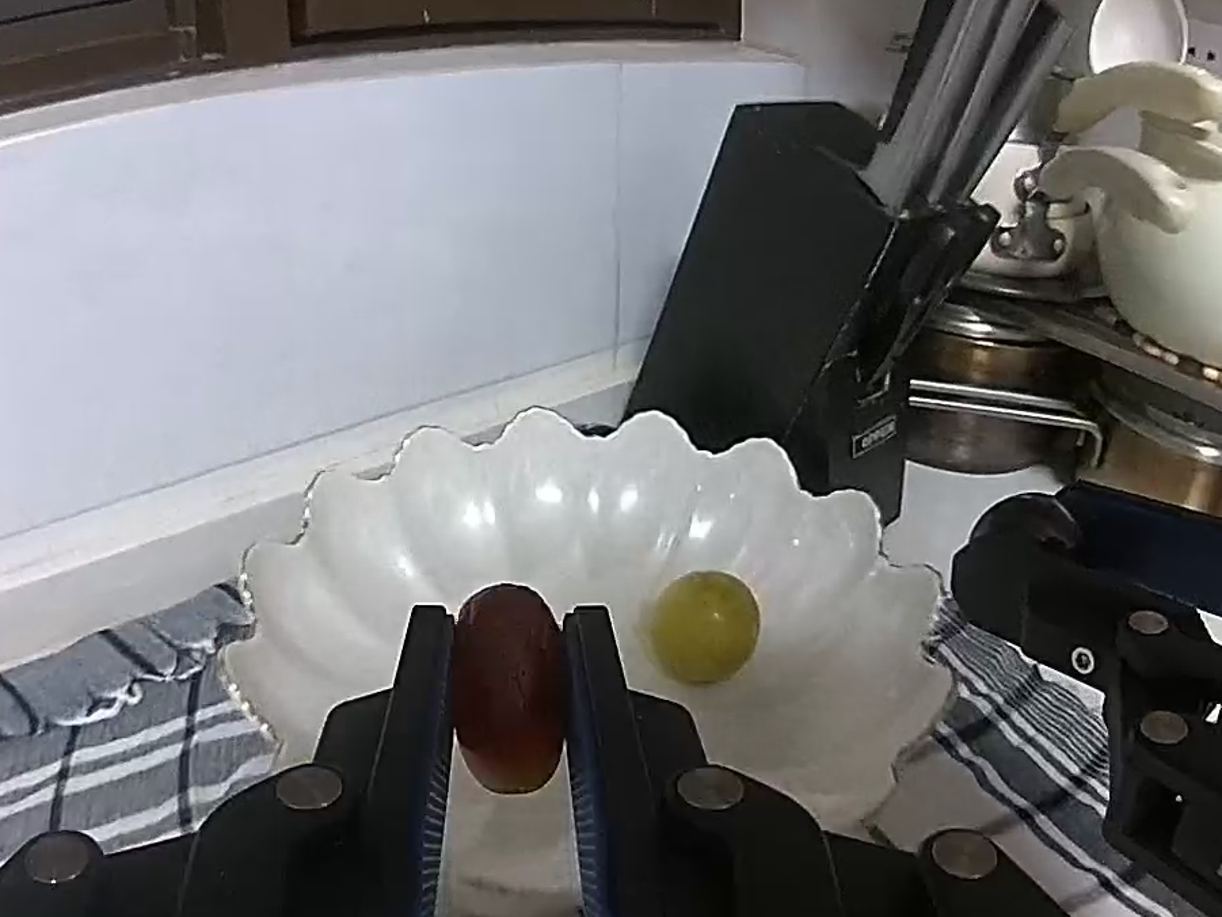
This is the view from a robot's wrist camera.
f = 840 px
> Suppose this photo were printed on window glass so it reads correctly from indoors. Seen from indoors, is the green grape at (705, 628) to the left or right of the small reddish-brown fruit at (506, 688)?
Right
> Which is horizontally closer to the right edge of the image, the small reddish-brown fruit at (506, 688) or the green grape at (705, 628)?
The green grape
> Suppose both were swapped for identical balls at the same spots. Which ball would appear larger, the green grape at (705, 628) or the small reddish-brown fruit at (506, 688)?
The small reddish-brown fruit
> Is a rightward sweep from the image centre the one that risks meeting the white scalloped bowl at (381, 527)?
No
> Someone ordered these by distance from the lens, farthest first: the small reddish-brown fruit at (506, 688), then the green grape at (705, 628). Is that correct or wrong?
Wrong
